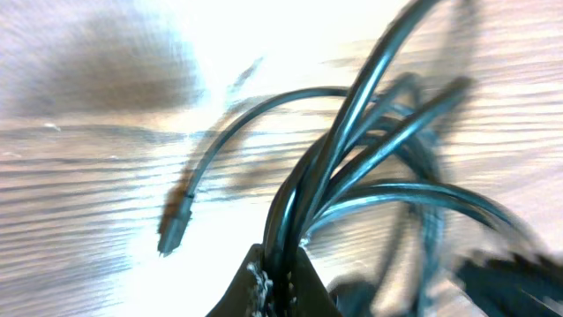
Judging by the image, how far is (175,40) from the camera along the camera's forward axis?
12.9 cm

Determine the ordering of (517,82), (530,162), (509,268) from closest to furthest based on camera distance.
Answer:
(509,268), (517,82), (530,162)

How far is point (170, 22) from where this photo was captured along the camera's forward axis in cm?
12.7

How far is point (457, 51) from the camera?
0.602 feet

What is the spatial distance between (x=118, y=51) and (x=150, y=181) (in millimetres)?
61

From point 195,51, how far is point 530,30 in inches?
9.05

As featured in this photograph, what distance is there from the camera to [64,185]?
130 mm

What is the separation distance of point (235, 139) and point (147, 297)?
0.328ft

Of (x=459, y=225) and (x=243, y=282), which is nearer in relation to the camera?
(x=243, y=282)

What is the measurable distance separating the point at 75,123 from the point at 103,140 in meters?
0.013

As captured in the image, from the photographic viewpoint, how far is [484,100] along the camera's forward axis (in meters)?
0.202

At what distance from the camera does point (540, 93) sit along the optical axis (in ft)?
0.723

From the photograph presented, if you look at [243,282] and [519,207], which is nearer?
[243,282]

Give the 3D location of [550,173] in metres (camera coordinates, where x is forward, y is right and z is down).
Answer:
(0.253, 0.240, 0.013)

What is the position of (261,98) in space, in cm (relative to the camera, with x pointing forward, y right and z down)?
(14.9, -1.0, -3.1)

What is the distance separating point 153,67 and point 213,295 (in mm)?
131

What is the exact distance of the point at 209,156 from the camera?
0.486 ft

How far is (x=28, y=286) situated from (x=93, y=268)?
2.7 centimetres

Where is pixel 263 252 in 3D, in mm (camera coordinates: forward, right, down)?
(87, -5, 29)

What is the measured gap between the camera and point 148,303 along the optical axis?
158 millimetres

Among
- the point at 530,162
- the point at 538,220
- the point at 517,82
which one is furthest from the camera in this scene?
the point at 538,220

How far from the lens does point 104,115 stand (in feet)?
0.419

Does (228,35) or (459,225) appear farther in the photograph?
(459,225)
